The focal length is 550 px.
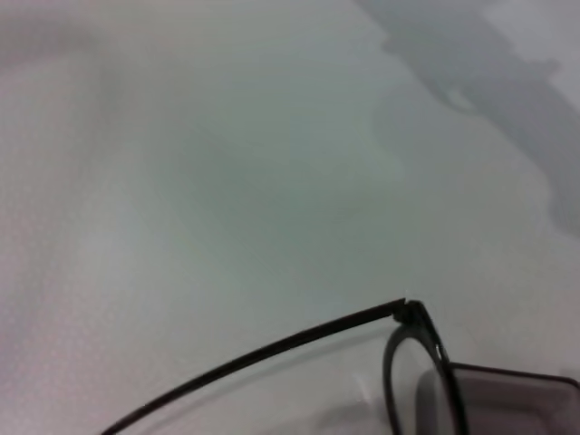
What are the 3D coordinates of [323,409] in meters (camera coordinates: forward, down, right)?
(0.212, 0.073, 0.011)

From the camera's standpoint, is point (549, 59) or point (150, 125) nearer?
point (150, 125)

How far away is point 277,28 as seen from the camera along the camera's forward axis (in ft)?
0.942

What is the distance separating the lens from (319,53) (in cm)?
28.8

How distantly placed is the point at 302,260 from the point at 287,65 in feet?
0.343

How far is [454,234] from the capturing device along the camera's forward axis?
10.34 inches

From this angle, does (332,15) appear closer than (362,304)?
No

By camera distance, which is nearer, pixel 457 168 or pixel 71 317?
pixel 71 317

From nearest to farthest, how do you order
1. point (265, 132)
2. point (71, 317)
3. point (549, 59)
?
point (71, 317) → point (265, 132) → point (549, 59)

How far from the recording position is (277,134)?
0.259 metres

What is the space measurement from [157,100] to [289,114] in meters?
0.062

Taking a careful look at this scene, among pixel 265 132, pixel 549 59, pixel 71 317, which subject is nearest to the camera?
pixel 71 317

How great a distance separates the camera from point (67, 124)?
231mm

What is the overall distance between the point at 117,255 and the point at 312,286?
80mm

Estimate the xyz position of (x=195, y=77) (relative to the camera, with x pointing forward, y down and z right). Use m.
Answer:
(0.258, -0.066, -0.047)

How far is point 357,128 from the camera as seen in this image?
0.274 metres

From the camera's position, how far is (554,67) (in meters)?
0.338

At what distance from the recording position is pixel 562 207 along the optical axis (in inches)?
11.30

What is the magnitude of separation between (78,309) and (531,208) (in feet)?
0.715

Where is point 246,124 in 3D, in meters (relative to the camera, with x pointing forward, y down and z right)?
(0.256, -0.044, -0.023)

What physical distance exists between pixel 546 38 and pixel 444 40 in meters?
0.078

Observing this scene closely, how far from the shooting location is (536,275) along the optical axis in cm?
26.4

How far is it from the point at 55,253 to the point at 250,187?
8.3cm
